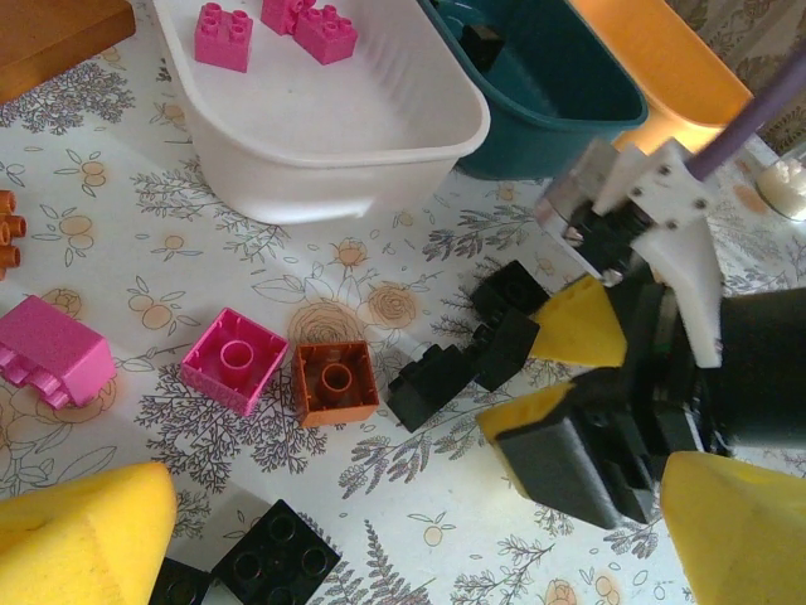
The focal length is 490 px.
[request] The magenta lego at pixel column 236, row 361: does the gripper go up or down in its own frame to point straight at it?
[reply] down
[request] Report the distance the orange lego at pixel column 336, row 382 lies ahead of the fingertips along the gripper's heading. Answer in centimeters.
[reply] 11 centimeters
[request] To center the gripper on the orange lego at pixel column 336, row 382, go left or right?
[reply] left
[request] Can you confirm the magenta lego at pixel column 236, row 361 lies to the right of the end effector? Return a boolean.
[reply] false
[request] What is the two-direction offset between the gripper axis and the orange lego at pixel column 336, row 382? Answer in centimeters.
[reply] 3 centimeters to the left / 6 centimeters down
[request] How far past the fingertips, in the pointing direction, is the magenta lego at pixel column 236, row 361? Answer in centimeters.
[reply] 11 centimeters
